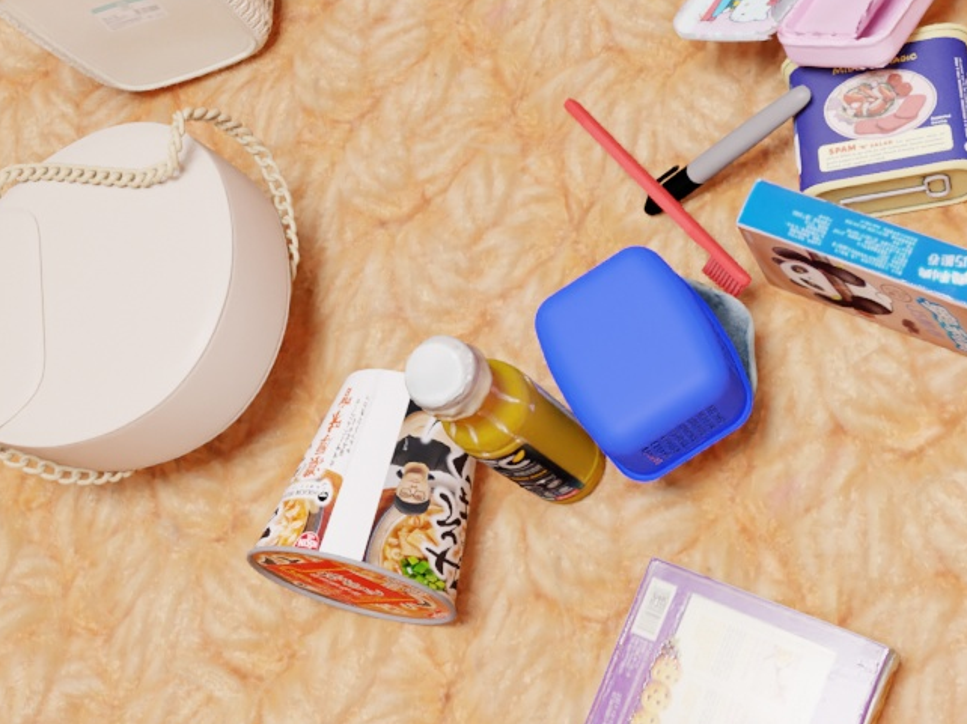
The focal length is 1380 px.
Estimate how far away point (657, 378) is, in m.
0.74
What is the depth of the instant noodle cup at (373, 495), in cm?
82.0
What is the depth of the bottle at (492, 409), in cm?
76.5
